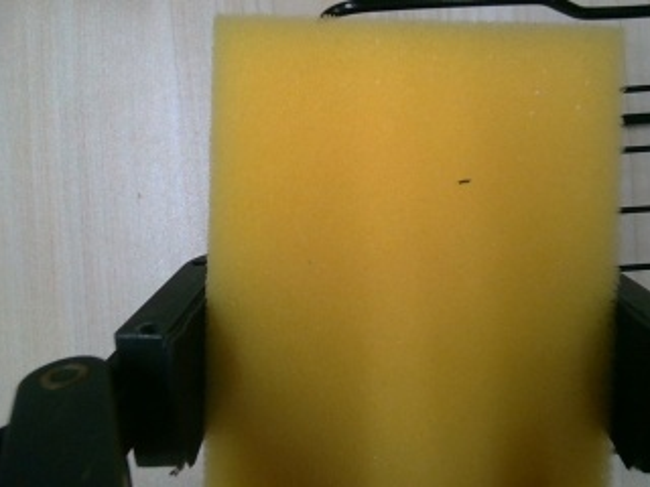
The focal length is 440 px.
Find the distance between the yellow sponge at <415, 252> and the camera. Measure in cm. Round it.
Around 7 centimeters
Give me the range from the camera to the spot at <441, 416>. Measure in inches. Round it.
Around 3 inches
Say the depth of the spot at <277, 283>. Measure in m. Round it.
Around 0.07 meters
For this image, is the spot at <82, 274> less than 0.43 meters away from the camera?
Yes
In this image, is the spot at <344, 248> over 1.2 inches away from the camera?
Yes
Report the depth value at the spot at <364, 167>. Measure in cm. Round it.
Around 7 centimeters
